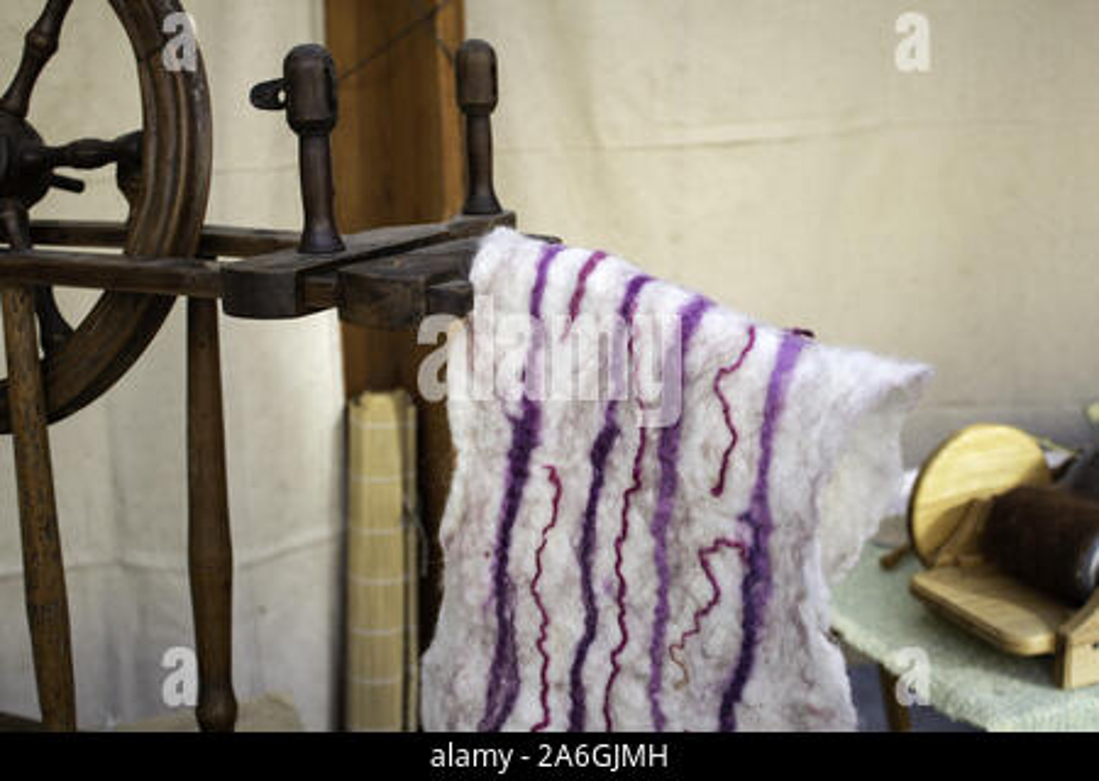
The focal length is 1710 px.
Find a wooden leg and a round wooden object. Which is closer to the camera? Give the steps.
Wooden leg: pixel (208, 521), depth ≈ 175.7 cm
Round wooden object: pixel (970, 479), depth ≈ 244.2 cm
Comparison: 175.7 < 244.2
Closer to the camera: wooden leg
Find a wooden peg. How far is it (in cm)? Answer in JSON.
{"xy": [313, 137], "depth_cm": 147.2}
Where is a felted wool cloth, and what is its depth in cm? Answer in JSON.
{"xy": [648, 503], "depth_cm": 137.9}
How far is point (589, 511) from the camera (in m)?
1.407
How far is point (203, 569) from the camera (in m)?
1.762
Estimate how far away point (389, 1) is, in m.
2.911
